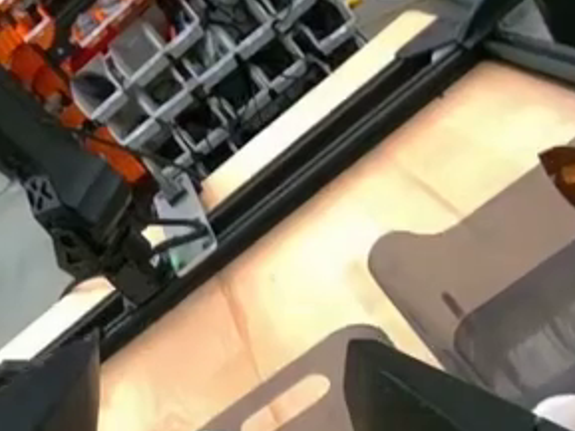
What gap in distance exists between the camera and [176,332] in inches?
23.11

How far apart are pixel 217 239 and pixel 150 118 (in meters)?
1.630

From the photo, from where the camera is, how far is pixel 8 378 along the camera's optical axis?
596mm

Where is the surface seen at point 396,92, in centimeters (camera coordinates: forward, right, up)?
(62.2, 9.4, 11.1)

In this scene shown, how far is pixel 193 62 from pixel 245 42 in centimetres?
18.0

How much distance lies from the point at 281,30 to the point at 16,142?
176.7 cm

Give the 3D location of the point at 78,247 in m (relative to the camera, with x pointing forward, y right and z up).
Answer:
(0.560, -0.189, -0.028)

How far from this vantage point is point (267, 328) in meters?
0.517

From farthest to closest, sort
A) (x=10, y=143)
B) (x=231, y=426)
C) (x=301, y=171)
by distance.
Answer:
1. (x=301, y=171)
2. (x=10, y=143)
3. (x=231, y=426)

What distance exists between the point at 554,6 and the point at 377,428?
579 millimetres

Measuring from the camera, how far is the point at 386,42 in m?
0.724

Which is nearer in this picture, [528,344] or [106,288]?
[528,344]

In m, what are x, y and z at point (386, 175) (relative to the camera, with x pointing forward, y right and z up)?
(0.571, 0.079, 0.032)

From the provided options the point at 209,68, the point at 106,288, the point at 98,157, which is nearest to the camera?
the point at 98,157

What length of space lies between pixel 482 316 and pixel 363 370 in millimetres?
321

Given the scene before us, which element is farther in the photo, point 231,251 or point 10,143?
point 231,251

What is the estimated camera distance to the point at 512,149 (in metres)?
0.505

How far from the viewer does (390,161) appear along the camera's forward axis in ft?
1.906

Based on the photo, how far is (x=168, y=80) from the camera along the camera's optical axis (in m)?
2.172

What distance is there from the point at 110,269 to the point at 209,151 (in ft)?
5.495

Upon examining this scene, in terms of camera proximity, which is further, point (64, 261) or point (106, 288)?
point (106, 288)

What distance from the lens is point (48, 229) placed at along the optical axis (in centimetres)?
55.5

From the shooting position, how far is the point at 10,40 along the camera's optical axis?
2.133m
